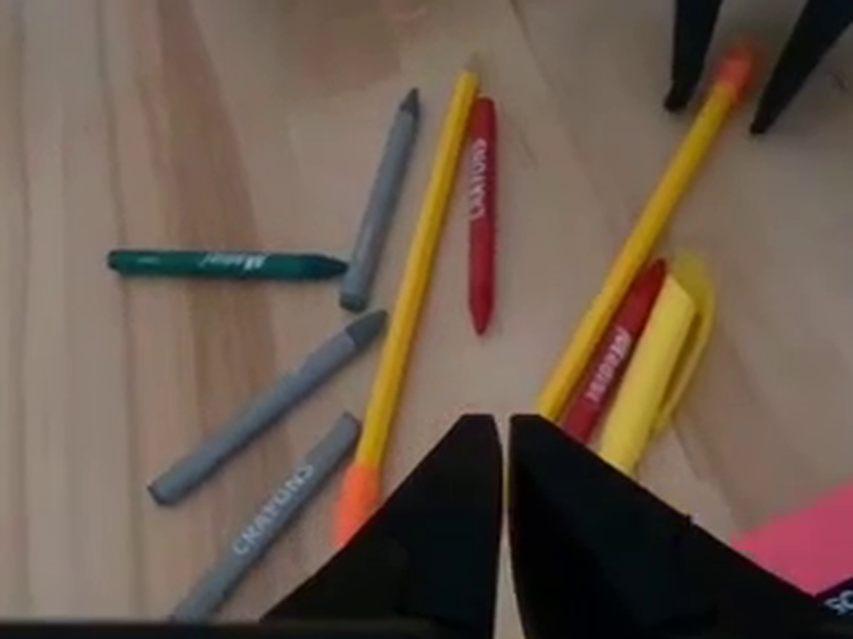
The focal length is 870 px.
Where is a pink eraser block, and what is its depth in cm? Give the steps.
Position in the image: (838, 536)
Opposite edges: (816, 501), (852, 572)
Size in the image = sqrt((852 - 816)^2 + (572 - 501)^2) = 80 px
True size ≈ 1.8 cm
Depth = focal length * true size / size in the image = 870 * 1.8 / 80 = 19.6 cm
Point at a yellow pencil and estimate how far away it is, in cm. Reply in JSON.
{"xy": [362, 482], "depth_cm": 24.0}
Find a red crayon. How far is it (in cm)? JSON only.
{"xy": [611, 356], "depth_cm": 24.3}
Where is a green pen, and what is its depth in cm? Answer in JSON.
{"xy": [260, 266], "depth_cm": 28.6}
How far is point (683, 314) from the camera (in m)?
0.24
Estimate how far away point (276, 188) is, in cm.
30.9
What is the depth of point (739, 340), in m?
0.24
